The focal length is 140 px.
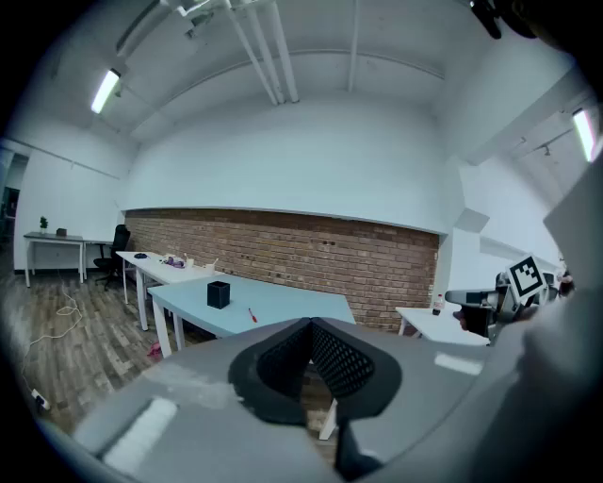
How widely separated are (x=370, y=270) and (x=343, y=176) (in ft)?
2.61

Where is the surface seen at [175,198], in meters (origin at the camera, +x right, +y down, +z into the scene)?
(-1.546, -0.549, 1.325)

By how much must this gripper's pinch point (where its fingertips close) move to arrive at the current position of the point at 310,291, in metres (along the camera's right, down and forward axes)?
(0.042, 0.338, 1.042)

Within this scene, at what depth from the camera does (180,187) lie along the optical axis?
132.1cm

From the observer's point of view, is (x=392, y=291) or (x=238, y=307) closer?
(x=238, y=307)

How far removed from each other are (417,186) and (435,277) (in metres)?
0.83

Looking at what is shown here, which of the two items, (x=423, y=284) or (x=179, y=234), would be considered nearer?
(x=423, y=284)

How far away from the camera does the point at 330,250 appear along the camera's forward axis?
1.17m

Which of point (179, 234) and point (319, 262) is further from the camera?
point (179, 234)

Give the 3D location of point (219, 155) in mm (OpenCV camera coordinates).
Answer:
(-916, -957, 1250)

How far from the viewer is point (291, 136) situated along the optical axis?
3.730 feet

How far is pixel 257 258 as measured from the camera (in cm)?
126.2

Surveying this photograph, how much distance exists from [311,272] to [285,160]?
990 millimetres

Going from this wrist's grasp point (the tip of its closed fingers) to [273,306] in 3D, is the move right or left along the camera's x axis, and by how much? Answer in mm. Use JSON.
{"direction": "left", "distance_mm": 182}

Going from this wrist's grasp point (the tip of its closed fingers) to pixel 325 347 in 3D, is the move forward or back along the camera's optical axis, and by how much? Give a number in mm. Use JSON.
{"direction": "back", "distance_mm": 24}

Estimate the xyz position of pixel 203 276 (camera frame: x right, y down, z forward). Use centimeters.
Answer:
(-83.7, 27.3, 103.0)

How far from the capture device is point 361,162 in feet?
3.41

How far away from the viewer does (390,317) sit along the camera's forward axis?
3.469 ft

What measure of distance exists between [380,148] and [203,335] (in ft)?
8.34

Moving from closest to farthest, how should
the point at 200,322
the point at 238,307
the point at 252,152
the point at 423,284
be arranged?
the point at 200,322 < the point at 238,307 < the point at 423,284 < the point at 252,152

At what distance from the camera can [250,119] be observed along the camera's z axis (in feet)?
4.00

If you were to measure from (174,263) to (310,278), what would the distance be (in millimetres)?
1339

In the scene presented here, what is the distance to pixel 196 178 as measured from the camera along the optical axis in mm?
1282

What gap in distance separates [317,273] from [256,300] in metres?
0.56

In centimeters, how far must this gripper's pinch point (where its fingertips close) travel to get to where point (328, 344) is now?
3.1

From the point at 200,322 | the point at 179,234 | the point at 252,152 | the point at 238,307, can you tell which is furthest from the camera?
the point at 179,234

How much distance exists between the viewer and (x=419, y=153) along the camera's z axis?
0.96 meters
